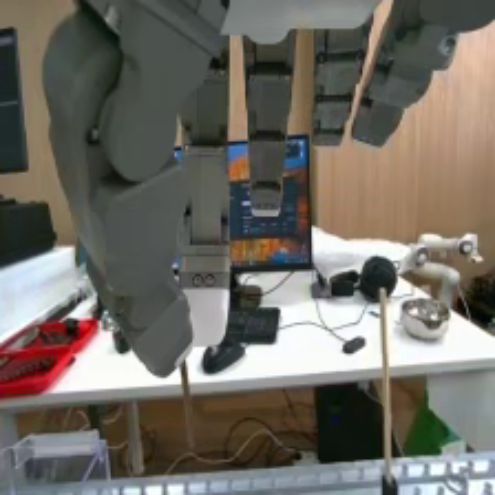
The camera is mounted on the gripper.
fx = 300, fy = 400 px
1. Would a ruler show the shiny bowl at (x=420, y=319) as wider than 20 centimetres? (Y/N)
N
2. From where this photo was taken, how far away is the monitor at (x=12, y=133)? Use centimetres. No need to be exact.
90 centimetres
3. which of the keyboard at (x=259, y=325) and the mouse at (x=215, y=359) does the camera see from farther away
the keyboard
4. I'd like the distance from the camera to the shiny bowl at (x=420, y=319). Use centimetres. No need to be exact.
72 centimetres
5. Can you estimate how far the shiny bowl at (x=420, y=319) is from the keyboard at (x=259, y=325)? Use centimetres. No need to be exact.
39 centimetres
